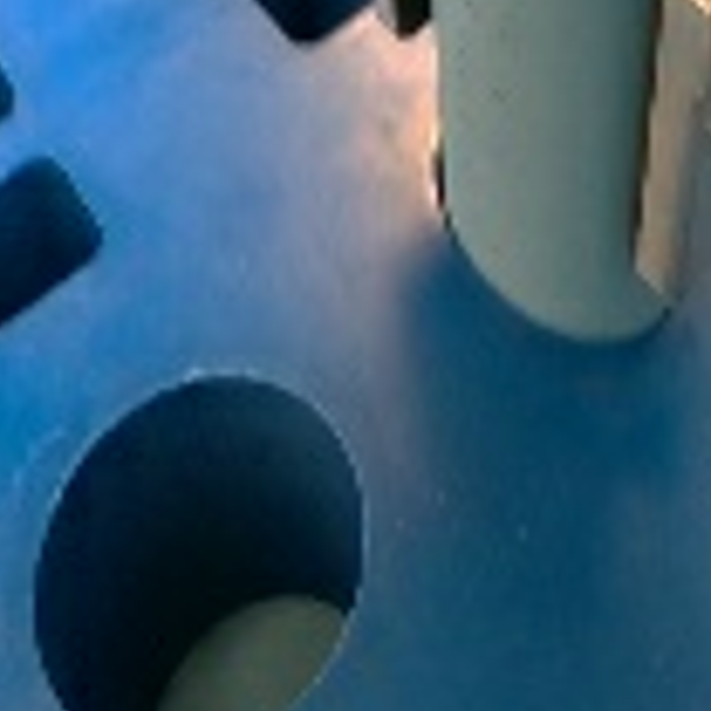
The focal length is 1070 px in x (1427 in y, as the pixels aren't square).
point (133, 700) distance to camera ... 0.175 m
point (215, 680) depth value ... 0.183 m
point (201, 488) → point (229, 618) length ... 0.027 m
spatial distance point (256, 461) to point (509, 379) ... 0.041 m
